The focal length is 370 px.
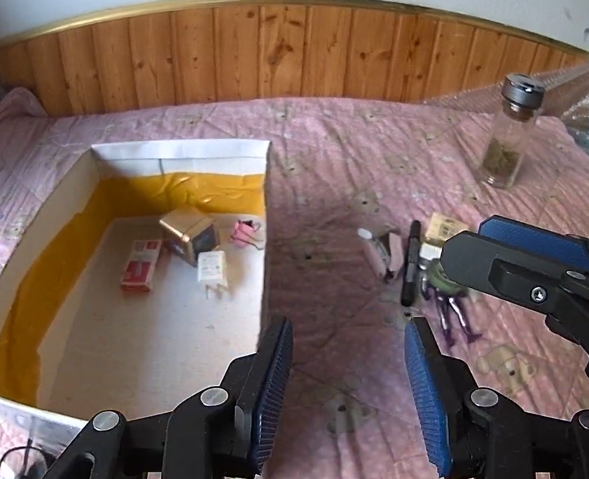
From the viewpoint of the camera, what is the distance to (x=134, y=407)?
0.950 ft

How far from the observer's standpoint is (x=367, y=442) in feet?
0.890

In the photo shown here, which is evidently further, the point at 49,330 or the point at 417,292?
the point at 417,292

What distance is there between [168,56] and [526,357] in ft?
2.620

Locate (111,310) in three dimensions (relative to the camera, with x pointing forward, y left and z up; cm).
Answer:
(36.5, 20.3, -7.7)

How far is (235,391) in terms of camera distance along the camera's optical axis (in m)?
0.086

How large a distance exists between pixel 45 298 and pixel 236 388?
0.317m

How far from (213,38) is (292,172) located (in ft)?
1.176

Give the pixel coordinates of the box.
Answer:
(266, 218)

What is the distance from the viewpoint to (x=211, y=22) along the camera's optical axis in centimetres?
63.2

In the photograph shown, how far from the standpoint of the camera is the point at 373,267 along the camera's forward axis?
1.369ft

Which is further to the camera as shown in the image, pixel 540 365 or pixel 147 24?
pixel 147 24

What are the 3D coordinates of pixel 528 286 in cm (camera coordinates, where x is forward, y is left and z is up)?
(9.7, -7.1, -1.5)

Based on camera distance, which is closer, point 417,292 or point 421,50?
point 417,292

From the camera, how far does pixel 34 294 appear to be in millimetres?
283

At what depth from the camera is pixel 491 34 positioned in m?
0.646

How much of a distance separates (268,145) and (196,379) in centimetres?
24.1

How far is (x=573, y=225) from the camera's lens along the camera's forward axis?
474 mm
